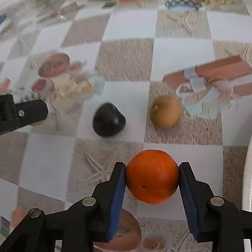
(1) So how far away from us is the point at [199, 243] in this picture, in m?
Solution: Close to 0.110 metres.
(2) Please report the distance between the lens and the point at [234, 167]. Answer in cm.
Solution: It's about 12.4 centimetres away.
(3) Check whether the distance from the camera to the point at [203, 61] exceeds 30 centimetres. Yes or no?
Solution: no
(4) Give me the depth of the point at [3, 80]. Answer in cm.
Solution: The point at [3, 80] sits about 24.7 centimetres away.
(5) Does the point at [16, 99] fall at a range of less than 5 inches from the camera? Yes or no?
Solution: no
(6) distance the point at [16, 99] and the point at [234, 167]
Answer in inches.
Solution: Approximately 10.4 inches.
